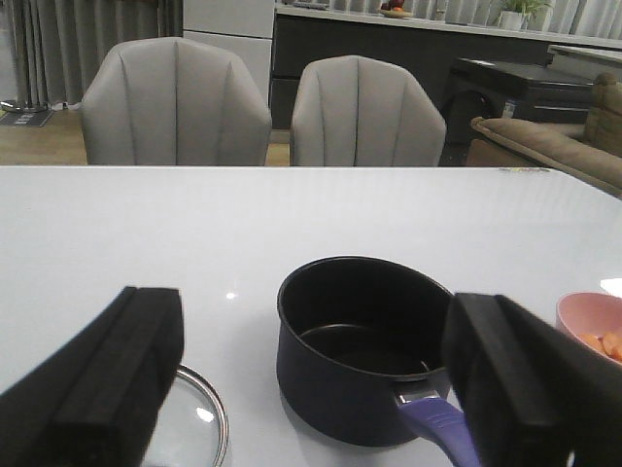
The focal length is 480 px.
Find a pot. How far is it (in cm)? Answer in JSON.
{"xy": [362, 374], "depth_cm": 34.8}
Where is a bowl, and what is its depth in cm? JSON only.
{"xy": [593, 313], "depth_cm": 54.5}
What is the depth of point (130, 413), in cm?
7.5
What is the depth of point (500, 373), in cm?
8.1
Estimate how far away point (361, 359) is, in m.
0.481
